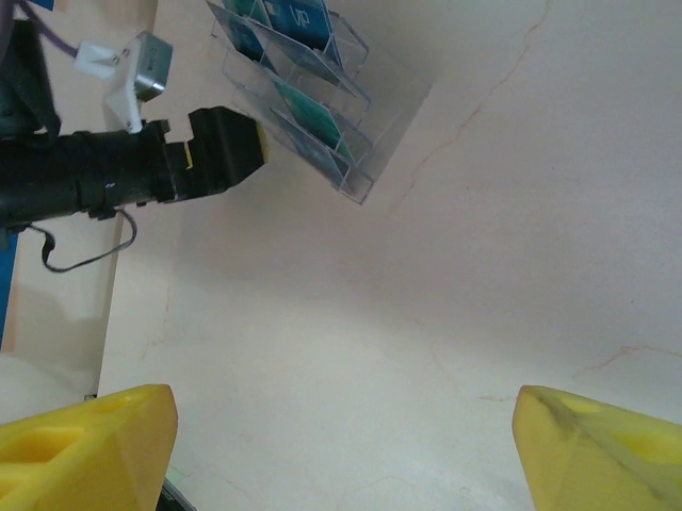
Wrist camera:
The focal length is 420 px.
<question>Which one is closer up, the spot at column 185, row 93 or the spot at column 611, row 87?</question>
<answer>spot at column 611, row 87</answer>
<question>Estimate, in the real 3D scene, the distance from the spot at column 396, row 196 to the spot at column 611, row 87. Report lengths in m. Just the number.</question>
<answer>0.143</answer>
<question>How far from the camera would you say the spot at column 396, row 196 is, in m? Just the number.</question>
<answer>0.310</answer>
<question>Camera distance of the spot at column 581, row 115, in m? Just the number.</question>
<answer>0.230</answer>
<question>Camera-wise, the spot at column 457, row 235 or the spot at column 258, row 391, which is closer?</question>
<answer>spot at column 457, row 235</answer>
